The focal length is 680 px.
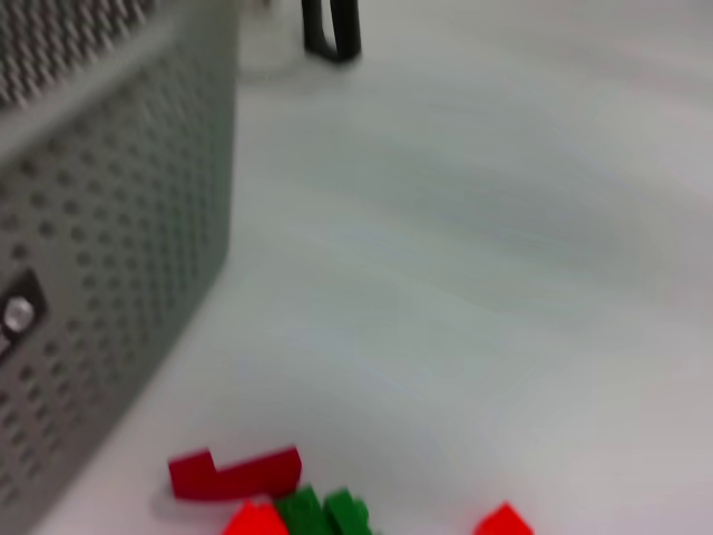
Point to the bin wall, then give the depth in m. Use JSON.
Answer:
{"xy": [99, 224], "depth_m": 0.206}

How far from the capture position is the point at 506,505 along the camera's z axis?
0.260 m

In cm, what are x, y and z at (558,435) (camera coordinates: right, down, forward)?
(9.1, 7.1, 29.8)

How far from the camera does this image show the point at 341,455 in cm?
27.9

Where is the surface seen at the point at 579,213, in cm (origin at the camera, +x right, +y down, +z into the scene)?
(13.9, -3.6, 41.1)

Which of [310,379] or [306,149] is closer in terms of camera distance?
[310,379]

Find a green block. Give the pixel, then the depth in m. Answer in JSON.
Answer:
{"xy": [319, 515], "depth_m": 0.248}

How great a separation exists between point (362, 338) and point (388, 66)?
0.880ft

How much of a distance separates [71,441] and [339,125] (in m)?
0.279

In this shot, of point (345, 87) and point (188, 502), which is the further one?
point (345, 87)

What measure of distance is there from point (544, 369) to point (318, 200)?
0.515 ft

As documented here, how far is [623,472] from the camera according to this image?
289 mm

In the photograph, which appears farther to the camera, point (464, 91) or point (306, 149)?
point (464, 91)

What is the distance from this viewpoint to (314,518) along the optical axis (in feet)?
0.812

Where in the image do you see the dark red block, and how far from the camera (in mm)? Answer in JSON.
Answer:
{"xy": [234, 470], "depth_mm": 255}

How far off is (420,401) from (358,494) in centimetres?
5.3

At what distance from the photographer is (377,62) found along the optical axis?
515mm

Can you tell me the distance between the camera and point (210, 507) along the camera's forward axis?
258 millimetres

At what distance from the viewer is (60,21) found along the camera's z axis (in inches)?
12.76

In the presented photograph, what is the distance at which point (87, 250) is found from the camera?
204 millimetres
